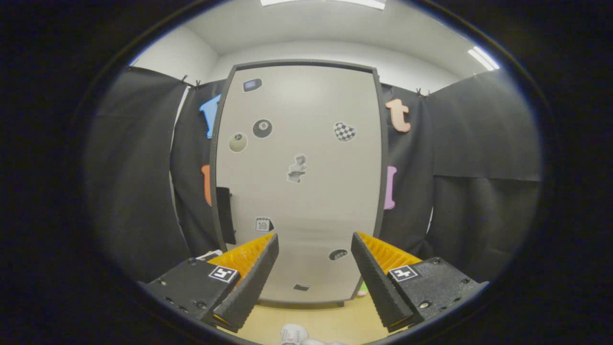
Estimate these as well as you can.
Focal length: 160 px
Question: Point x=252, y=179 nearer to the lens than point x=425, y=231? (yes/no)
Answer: Yes

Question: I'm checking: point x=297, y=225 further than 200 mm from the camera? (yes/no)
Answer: Yes

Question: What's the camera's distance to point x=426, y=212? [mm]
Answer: 804 mm

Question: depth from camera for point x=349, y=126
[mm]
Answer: 309 mm

